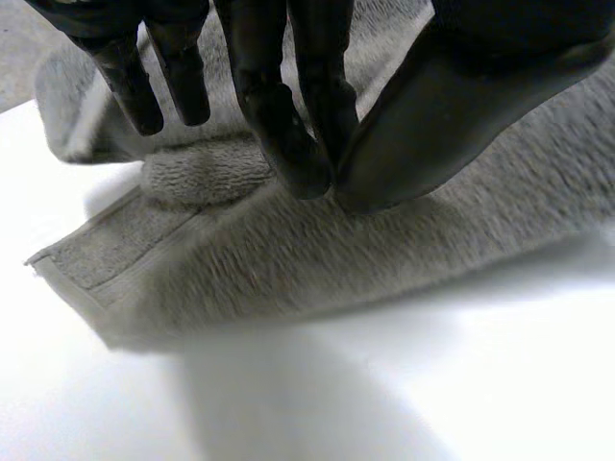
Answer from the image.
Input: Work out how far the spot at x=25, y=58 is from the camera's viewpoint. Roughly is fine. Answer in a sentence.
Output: Judging by eye, the spot at x=25, y=58 is 55 centimetres from the camera.
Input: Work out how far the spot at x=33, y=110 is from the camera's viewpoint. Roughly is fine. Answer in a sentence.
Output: Judging by eye, the spot at x=33, y=110 is 52 centimetres from the camera.
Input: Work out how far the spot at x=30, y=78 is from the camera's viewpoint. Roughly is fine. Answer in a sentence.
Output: Judging by eye, the spot at x=30, y=78 is 56 centimetres from the camera.
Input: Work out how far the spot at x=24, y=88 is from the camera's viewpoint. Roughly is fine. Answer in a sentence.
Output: Judging by eye, the spot at x=24, y=88 is 56 centimetres from the camera.
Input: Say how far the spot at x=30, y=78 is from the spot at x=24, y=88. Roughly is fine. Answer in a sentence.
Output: Taking depth into account, the spot at x=30, y=78 and the spot at x=24, y=88 are 2 centimetres apart.
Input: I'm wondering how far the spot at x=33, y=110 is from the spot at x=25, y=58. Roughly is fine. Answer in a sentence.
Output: Between the spot at x=25, y=58 and the spot at x=33, y=110, the distance is 10 centimetres.
